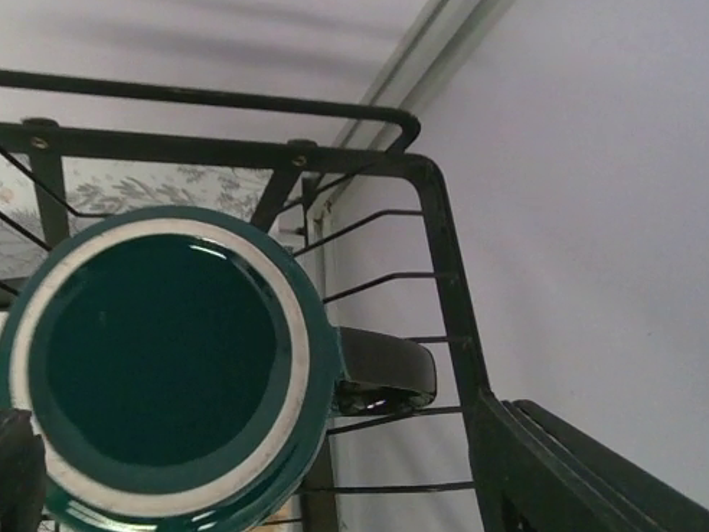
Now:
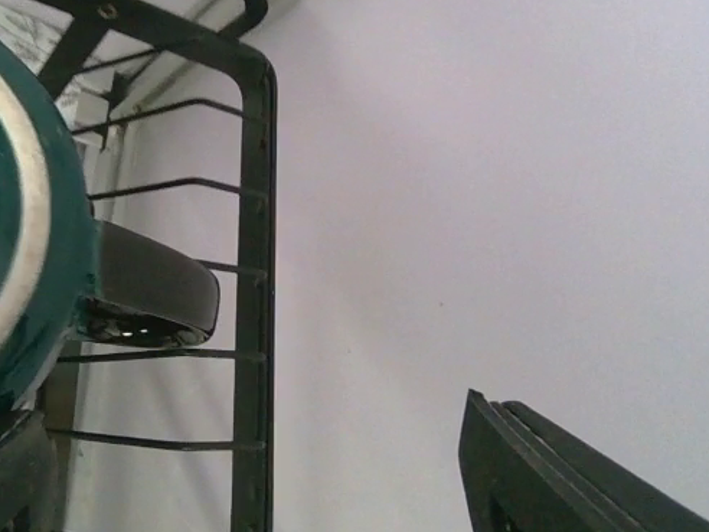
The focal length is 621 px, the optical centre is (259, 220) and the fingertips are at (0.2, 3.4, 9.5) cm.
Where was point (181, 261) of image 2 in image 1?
[401, 346]
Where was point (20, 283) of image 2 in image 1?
[299, 378]
